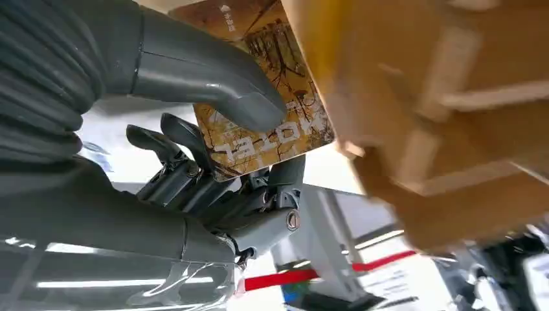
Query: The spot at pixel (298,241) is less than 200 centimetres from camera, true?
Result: yep
